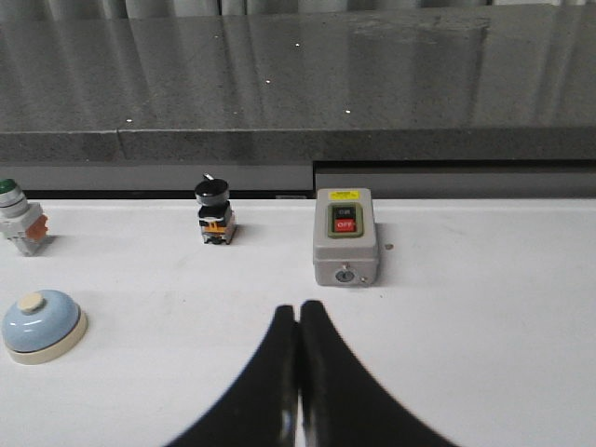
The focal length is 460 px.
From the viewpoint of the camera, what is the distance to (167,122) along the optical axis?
536mm

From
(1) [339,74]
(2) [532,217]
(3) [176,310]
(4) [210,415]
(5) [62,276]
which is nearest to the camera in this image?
(4) [210,415]

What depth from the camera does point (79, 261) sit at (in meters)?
0.49

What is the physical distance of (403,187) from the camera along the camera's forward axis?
0.55 meters

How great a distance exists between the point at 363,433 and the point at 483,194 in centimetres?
52.4

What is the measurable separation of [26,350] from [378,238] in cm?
33.6

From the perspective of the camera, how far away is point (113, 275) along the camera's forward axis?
465 millimetres

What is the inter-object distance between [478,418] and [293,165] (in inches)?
12.87

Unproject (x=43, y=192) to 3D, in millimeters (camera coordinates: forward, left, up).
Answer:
(600, 327, 26)

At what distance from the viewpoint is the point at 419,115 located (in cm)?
51.5

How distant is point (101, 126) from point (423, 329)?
1.363ft

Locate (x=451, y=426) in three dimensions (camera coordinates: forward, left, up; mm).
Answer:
(313, -105, -145)

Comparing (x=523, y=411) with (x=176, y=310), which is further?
(x=176, y=310)

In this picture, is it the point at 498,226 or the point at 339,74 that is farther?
the point at 339,74

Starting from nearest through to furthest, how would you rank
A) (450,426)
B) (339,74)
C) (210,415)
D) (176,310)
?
(210,415) → (450,426) → (176,310) → (339,74)

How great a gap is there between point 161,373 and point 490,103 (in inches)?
17.63

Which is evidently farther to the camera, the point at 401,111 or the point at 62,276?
the point at 401,111

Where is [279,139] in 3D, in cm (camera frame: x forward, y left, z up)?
(50.9, 1.7, 8.2)

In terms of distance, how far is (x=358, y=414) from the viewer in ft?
0.22

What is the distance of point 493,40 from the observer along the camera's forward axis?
2.476 ft

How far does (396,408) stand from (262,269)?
0.39 meters

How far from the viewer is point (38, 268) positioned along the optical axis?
1.570 feet

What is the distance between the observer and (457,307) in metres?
0.40
